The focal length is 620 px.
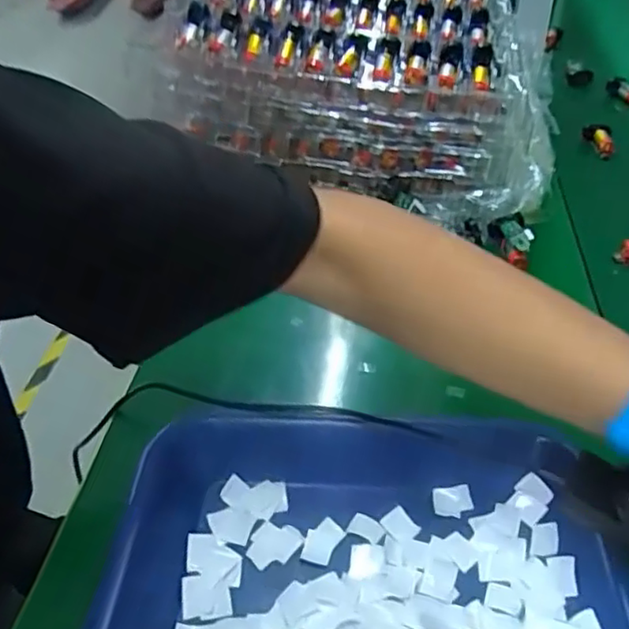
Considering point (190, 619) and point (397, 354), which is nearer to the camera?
point (190, 619)

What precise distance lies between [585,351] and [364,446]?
14.8 cm

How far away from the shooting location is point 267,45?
0.546 metres

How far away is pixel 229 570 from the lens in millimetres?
328

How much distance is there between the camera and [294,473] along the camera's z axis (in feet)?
1.197

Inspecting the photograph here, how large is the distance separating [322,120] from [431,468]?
12.19 inches

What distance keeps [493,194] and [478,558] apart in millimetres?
314

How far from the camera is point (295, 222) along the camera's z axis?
0.287m

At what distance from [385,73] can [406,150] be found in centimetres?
6.5

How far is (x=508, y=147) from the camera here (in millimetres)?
520

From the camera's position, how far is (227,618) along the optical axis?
1.011 ft

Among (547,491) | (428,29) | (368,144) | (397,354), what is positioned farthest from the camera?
(428,29)

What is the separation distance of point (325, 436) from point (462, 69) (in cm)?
34.9

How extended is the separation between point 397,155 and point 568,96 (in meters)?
0.453

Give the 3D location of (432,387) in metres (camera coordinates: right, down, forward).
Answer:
(0.083, 0.052, 0.429)

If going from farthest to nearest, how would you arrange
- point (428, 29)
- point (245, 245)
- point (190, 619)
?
point (428, 29)
point (190, 619)
point (245, 245)

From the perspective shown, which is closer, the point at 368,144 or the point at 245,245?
the point at 245,245

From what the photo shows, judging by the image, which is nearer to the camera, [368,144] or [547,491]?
[547,491]

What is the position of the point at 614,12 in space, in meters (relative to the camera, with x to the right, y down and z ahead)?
(0.596, -0.600, 1.203)

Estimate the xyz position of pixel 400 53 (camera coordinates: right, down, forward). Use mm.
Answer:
(75, -223, 538)

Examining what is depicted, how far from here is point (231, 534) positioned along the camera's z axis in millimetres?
345

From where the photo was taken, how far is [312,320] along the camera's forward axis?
484 mm

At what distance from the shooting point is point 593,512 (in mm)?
276
